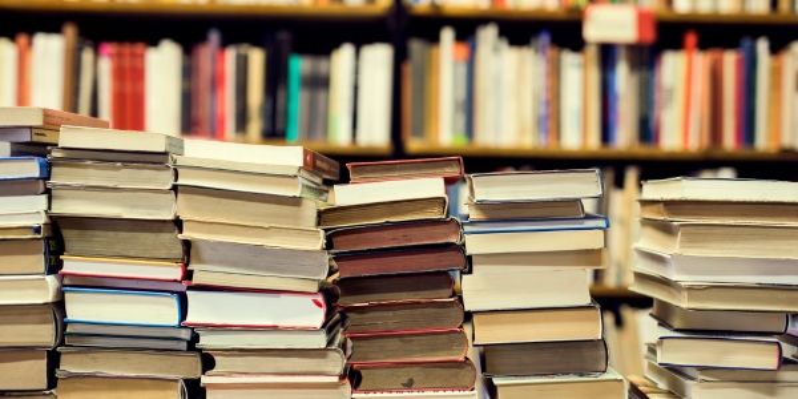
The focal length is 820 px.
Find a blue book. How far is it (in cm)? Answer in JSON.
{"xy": [536, 225], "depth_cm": 88.3}
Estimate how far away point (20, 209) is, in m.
0.852
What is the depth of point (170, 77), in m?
1.538
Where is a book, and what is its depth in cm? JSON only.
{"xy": [265, 305], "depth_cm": 85.6}
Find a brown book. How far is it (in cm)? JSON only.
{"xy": [399, 261], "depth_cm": 86.3}
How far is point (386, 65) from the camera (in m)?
1.530
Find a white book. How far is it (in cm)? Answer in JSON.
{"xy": [446, 87], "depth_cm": 153.1}
